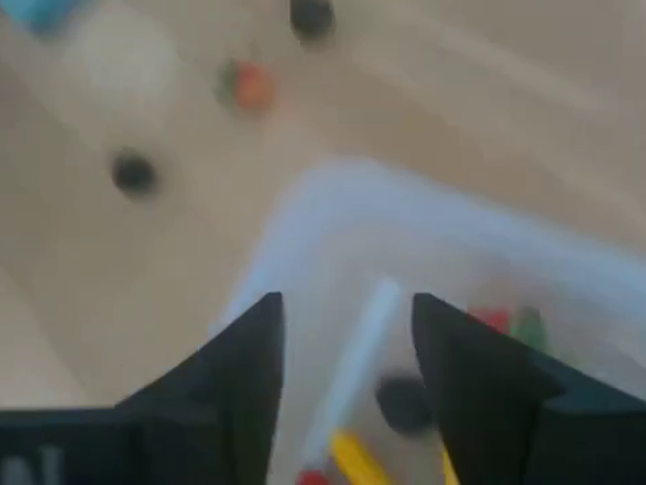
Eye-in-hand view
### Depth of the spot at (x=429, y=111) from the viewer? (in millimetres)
~237 millimetres

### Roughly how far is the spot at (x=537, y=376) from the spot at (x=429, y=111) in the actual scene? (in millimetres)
~197 millimetres

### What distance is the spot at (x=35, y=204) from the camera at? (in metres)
~0.302 metres

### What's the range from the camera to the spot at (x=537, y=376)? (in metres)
~0.064 metres

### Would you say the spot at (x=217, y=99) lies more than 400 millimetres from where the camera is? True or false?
False

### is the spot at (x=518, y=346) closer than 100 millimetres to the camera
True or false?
True

